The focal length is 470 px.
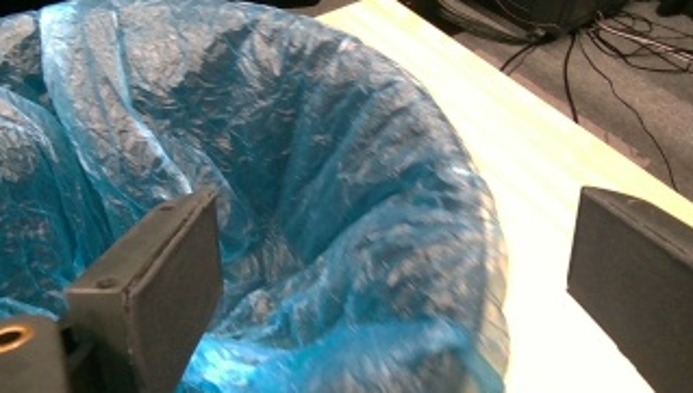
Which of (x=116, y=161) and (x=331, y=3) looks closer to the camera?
(x=116, y=161)

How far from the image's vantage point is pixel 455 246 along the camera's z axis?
145mm

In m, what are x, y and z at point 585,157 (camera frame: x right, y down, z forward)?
(0.278, -0.045, 0.541)

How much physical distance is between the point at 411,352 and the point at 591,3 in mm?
2011

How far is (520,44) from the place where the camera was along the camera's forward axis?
1800mm

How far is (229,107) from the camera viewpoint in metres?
0.22

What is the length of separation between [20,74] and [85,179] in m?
0.05

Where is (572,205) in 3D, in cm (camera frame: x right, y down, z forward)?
(24.0, 0.9, 49.7)

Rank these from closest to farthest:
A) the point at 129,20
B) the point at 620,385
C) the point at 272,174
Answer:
the point at 129,20, the point at 272,174, the point at 620,385

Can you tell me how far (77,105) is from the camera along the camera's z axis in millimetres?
201

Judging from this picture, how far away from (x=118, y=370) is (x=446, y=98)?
576mm

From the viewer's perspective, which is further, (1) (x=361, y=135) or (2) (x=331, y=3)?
(2) (x=331, y=3)

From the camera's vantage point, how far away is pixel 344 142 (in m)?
0.21

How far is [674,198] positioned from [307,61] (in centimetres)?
48.0

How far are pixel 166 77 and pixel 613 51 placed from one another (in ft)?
6.58

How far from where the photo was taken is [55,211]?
0.20m

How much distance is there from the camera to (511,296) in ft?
1.41

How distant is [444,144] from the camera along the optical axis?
0.558ft

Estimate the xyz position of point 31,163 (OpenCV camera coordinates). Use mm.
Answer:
(-125, -13, 189)

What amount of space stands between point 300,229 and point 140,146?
0.286 feet

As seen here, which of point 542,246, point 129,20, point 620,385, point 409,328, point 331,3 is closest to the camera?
point 409,328

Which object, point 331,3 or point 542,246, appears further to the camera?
point 331,3

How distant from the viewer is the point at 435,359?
121 mm
